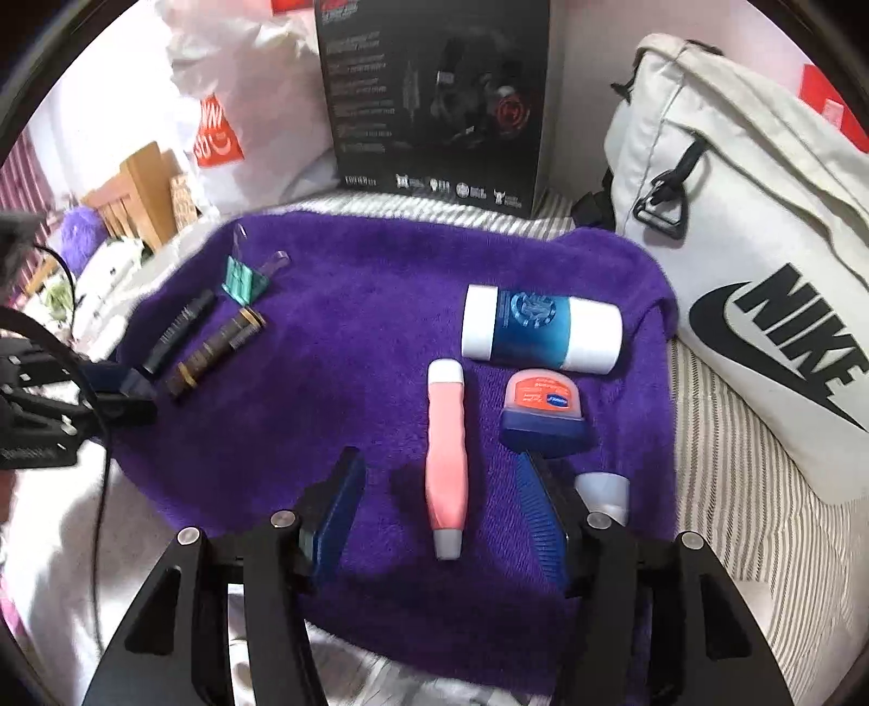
**Question:** Suppose someone at the camera is told the white cap at (603, 489) is rightward of the pink tube. Were they told the truth? Return JSON.
**Answer:** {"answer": "yes"}

**Question:** Is pulling the pink tube to the right in the photo a way to move it away from the white cap at (603, 489)? Return JSON.
**Answer:** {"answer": "no"}

